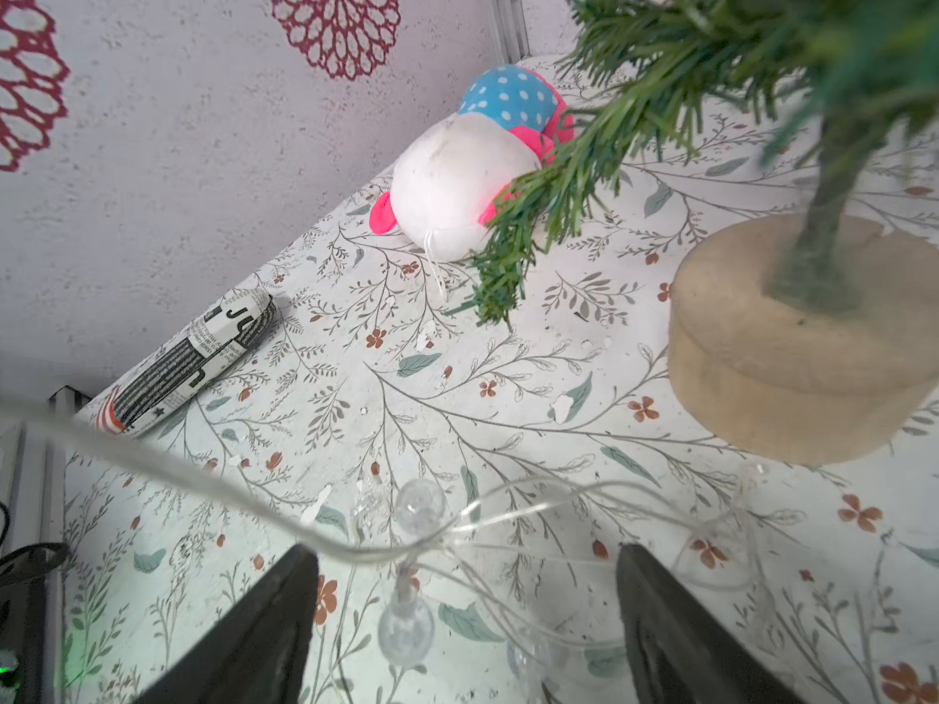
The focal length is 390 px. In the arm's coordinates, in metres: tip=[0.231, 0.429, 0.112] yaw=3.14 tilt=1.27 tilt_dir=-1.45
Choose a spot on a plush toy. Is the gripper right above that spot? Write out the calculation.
Plush toy: pixel (498, 138)
Spot straight below the gripper: (552, 645)
Gap right in the picture ≈ 0.017 m (measured parallel to the ground, though from here the point appears left of the landing spot)
Gap up in the picture ≈ 0.283 m
Picture right, in the arm's axes = (cos(yaw), sin(yaw)) = (cos(3.14), sin(3.14)) = (-1.000, 0.002)
Picture up, in the arm's axes = (-sin(yaw), cos(yaw)) = (-0.002, -1.000)
Move = gap right · picture right + gap up · picture up = 0.017 · (-1.000, 0.002) + 0.283 · (-0.002, -1.000) = (-0.018, -0.283) m
Target = tip + move = (0.231, 0.429) + (-0.018, -0.283) = (0.213, 0.146) m
Length of the move = √((-0.018)² + (-0.283)²) = 0.284 m
Lined up (within 0.02 m)? 0.284 ≥ 0.02, so no
